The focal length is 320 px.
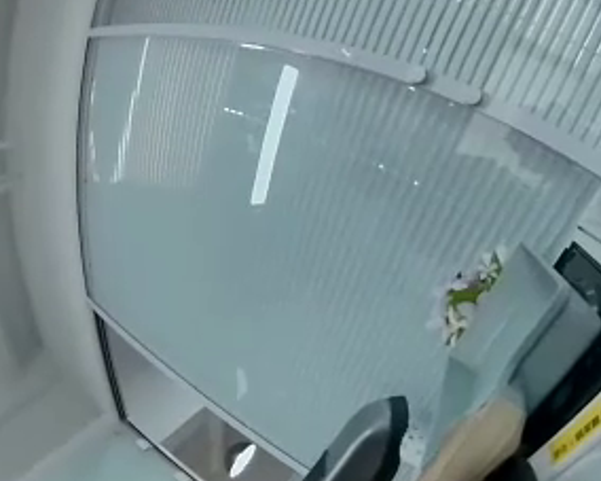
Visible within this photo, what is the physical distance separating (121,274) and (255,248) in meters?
0.72

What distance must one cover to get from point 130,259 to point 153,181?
341mm

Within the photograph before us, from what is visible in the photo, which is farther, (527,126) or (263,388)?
(263,388)

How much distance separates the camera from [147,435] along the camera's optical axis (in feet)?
5.72

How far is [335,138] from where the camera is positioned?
643mm

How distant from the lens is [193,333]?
3.416 ft

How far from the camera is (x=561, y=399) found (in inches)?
4.58

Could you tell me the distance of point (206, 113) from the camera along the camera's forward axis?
0.82 m

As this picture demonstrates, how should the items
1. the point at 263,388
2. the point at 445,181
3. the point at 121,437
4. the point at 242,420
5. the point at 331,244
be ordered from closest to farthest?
1. the point at 445,181
2. the point at 331,244
3. the point at 263,388
4. the point at 242,420
5. the point at 121,437

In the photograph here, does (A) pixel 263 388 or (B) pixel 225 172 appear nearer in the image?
(B) pixel 225 172

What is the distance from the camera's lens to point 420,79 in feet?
1.71

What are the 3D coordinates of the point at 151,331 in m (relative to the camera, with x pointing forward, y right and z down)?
(1.205, -0.589, 0.321)

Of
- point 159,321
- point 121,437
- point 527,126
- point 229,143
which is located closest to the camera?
point 527,126

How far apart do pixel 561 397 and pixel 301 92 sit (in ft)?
2.23

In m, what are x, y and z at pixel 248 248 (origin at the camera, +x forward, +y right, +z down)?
(0.822, -0.128, 0.019)

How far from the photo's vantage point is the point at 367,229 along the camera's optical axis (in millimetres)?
638

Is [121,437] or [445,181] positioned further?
[121,437]

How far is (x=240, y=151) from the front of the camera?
780mm

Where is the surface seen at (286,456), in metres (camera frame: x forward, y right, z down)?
(0.930, -0.078, 0.714)

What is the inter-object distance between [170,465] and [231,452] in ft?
1.83

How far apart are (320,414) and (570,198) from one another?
79.6 centimetres

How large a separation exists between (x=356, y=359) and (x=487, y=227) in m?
0.42

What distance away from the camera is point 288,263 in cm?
76.1
